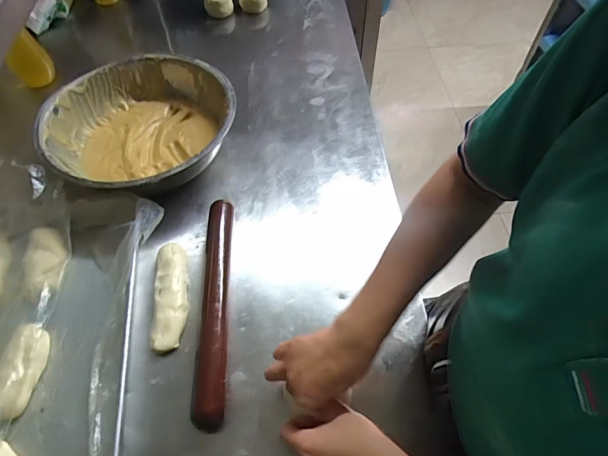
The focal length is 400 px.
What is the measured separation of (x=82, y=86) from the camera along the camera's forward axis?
0.74m

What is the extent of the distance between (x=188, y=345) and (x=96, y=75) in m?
0.55

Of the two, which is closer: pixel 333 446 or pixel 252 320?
pixel 333 446

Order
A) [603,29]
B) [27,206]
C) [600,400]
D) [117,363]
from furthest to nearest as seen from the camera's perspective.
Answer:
1. [27,206]
2. [117,363]
3. [603,29]
4. [600,400]

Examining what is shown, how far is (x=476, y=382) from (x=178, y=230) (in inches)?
19.81

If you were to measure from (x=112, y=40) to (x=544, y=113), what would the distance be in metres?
1.27

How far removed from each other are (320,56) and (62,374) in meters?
0.77

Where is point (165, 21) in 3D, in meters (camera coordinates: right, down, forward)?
(-0.414, -0.619, 1.185)

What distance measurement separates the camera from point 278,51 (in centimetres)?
90.1

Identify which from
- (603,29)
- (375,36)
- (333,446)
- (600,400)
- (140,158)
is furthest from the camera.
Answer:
(375,36)

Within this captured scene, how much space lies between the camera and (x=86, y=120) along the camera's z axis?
750 mm

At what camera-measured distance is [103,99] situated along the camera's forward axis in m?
0.77

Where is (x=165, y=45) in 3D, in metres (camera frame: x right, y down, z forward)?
(-0.427, -0.562, 1.216)

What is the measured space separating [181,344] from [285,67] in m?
0.61

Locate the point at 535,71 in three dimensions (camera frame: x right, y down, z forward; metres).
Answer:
(0.163, -0.110, 0.278)

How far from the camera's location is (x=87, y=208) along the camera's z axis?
0.64m

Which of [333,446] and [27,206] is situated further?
[27,206]

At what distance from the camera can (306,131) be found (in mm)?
765

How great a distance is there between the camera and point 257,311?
0.57 metres

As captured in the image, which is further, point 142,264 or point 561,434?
point 142,264

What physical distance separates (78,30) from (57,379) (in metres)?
1.06

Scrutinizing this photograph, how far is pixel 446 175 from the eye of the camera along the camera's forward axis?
15.66 inches

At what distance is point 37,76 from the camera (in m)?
0.86
